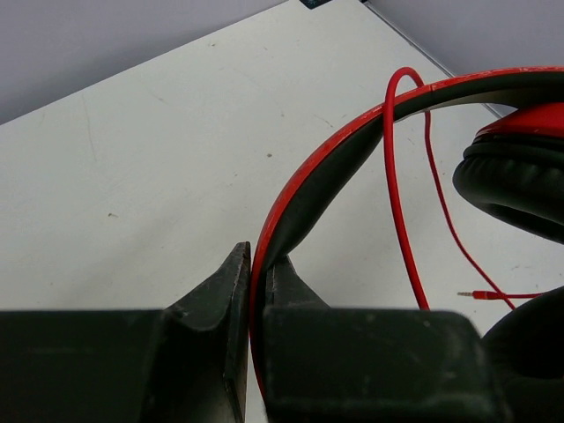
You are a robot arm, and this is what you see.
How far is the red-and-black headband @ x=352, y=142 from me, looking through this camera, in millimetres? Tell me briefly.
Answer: The red-and-black headband @ x=352, y=142 has a depth from the camera of 117 millimetres.
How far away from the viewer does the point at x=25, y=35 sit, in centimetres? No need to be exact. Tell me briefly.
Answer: In camera coordinates, the point at x=25, y=35 has a depth of 36 centimetres.
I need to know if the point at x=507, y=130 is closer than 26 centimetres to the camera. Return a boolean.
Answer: True
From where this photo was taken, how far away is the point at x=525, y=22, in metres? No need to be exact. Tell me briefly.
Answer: The point at x=525, y=22 is at a depth of 0.56 metres.
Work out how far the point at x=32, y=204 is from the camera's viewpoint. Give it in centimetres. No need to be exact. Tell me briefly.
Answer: From the lens, the point at x=32, y=204 is about 36 centimetres away.
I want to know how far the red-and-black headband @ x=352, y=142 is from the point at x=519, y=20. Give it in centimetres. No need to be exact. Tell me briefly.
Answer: The Euclidean distance from the red-and-black headband @ x=352, y=142 to the point at x=519, y=20 measures 65 centimetres.
